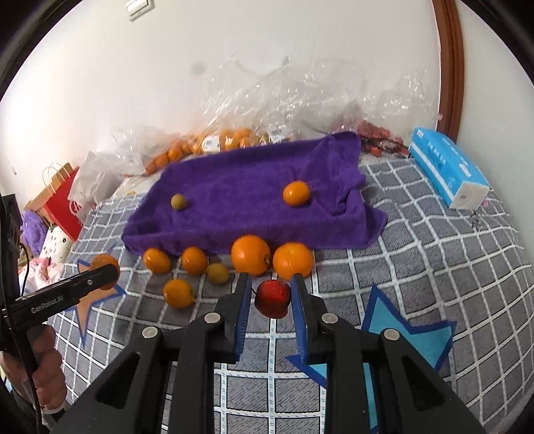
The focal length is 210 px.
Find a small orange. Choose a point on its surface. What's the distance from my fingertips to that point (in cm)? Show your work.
Where the fingertips would meet: at (272, 284), depth ~ 12.9 cm
Small orange: at (295, 193), depth ~ 26.1 cm
Ahead = object depth - fingertip depth = 26.1 - 12.9 = 13.2 cm
Right of the fingertips ~ 3.0 cm
Down from the fingertips ~ -8.1 cm
Distance = sqrt(ahead**2 + right**2 + down**2) = sqrt(13.2**2 + 3.0**2 + (-8.1)**2) = 15.8 cm
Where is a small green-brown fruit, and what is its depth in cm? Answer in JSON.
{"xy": [178, 201], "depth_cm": 30.7}
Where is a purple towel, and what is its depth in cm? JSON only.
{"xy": [253, 200], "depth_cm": 30.2}
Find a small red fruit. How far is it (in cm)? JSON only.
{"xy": [271, 298], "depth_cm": 10.5}
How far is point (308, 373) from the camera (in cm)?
13.7
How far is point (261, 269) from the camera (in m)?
0.207
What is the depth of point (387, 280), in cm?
18.2
